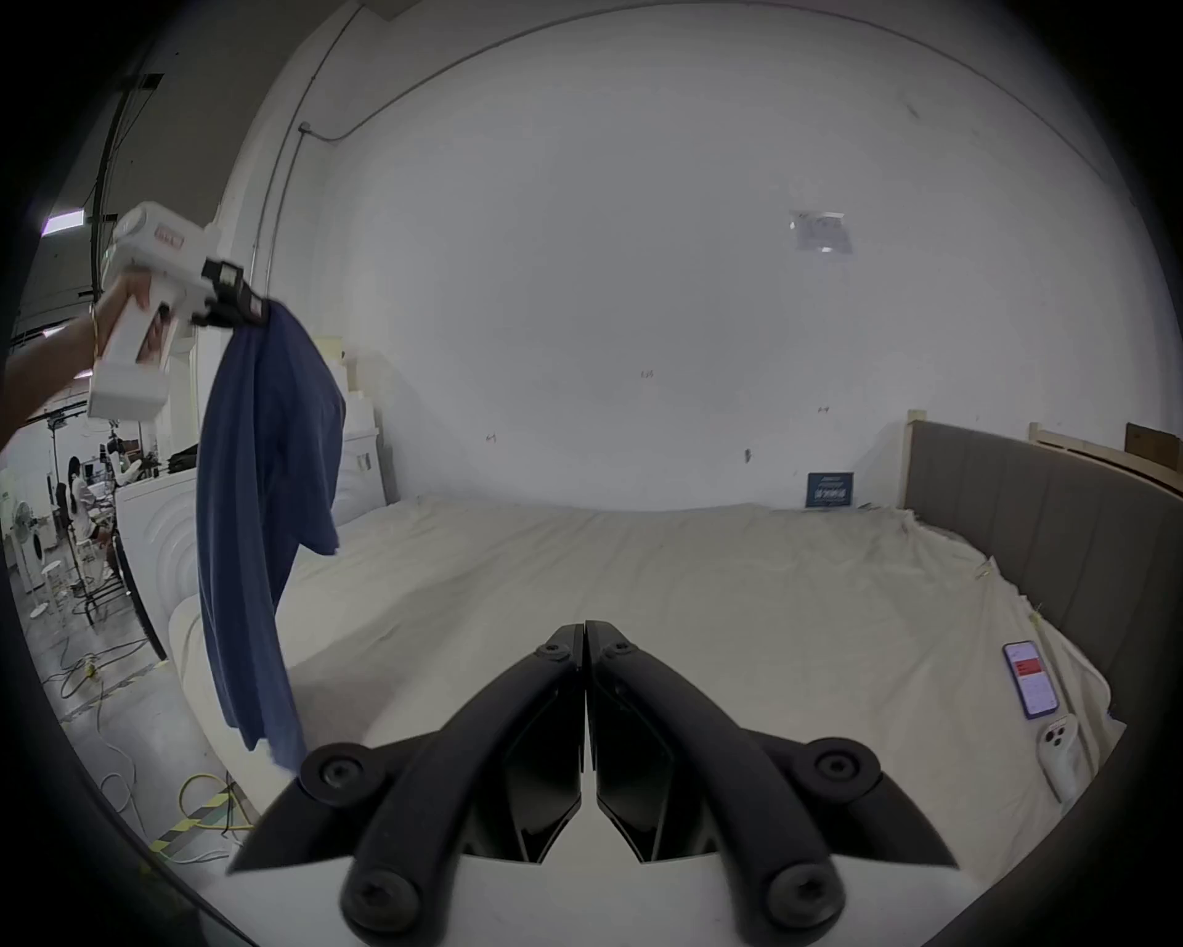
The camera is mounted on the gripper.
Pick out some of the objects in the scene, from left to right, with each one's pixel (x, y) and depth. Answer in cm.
beige bed sheet: [638, 526], 101.6 cm
dark blue sign: [832, 489], 103.1 cm

